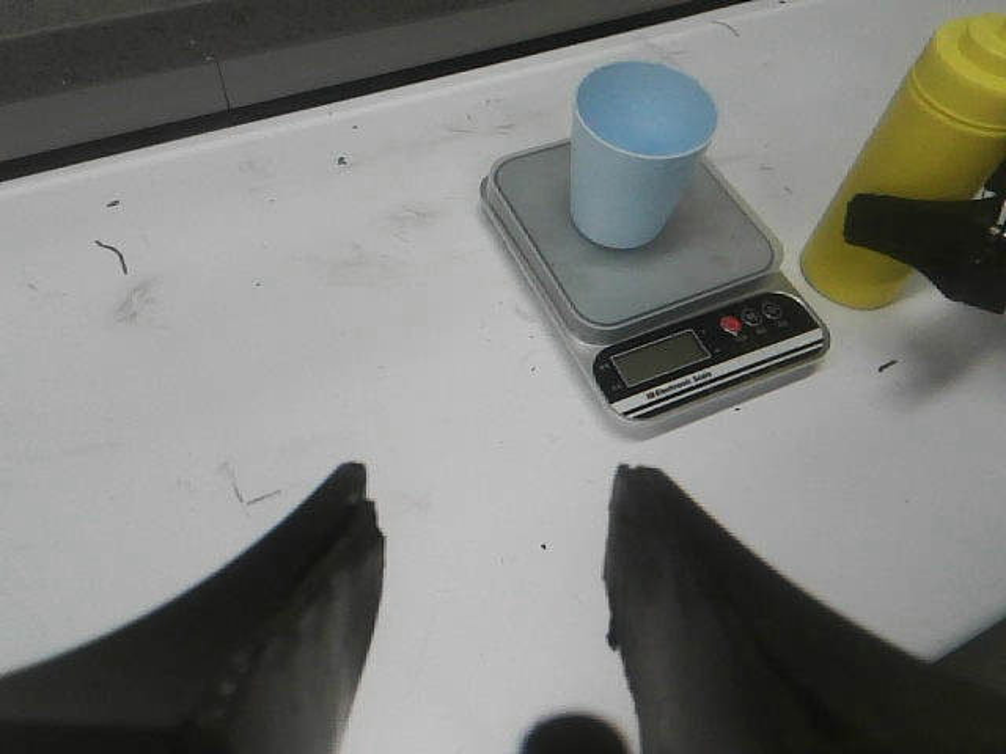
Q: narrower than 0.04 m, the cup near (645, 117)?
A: No
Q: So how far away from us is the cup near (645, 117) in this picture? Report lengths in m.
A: The cup near (645, 117) sits about 0.432 m away.
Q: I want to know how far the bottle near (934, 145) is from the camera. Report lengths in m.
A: Roughly 0.385 m from the viewpoint.
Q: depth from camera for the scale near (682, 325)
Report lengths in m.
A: About 0.442 m from the camera.
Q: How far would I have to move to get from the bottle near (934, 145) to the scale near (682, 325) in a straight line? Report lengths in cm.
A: It comes to 15.3 cm.
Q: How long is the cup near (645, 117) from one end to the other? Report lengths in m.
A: Estimated 0.098 m.
